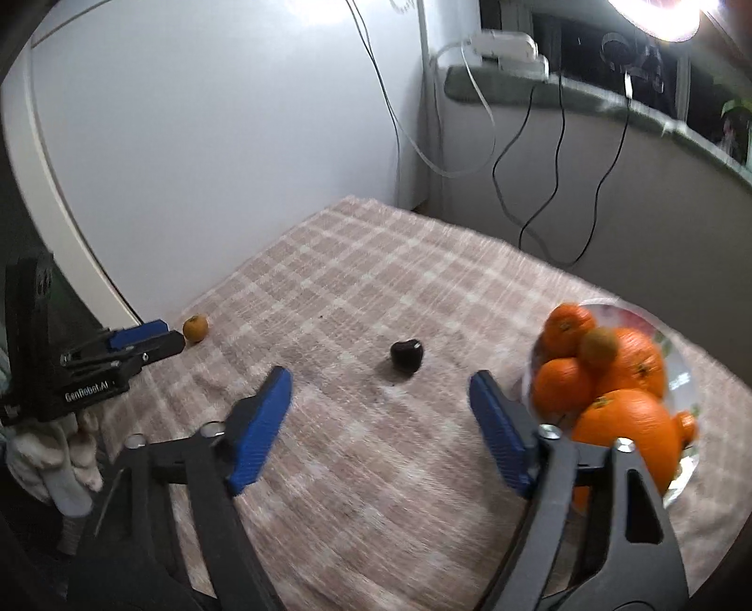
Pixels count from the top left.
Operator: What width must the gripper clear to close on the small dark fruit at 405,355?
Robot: about 2.4 centimetres
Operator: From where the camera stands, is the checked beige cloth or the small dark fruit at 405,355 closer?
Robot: the checked beige cloth
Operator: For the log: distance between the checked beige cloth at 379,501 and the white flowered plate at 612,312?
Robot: about 23.0 centimetres
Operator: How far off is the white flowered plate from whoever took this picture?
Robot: about 18.6 centimetres
